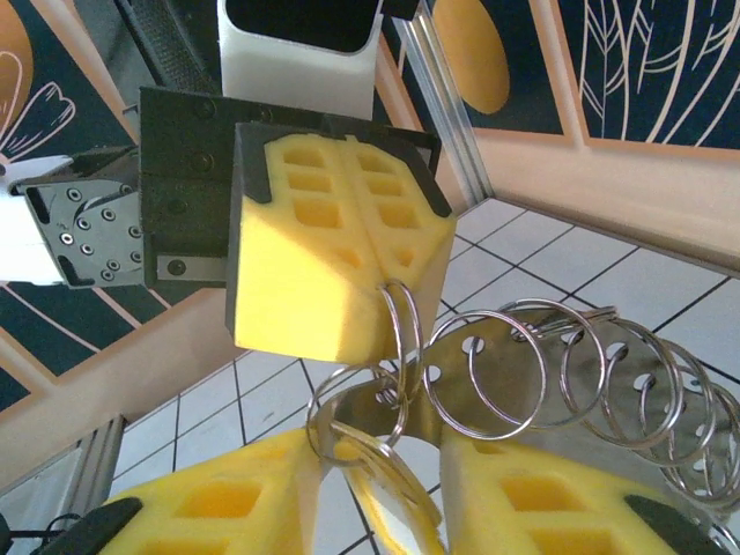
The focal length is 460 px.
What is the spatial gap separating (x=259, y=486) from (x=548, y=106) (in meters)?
0.592

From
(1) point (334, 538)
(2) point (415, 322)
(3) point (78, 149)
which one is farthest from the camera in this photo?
(3) point (78, 149)

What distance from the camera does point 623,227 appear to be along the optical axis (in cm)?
55.2

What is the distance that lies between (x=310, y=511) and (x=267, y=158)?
0.248ft

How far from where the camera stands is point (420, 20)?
2.209ft

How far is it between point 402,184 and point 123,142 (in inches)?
25.13

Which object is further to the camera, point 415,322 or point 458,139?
point 458,139

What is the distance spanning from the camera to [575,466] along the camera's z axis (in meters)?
0.071

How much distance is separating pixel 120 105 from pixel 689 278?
70.7 cm

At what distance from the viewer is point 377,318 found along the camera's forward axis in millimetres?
85

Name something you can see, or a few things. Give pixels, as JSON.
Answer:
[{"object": "keyring", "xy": [398, 330]}]

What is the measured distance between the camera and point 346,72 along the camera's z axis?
144 mm

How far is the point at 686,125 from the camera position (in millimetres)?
406

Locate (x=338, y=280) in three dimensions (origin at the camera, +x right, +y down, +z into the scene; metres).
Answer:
(-0.006, 0.000, 0.086)

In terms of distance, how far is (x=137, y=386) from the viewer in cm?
74.9

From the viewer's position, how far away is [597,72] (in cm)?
46.0

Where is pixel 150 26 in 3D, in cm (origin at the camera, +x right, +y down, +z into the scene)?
(-8.8, -10.3, 18.2)

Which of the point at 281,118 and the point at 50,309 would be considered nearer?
the point at 281,118
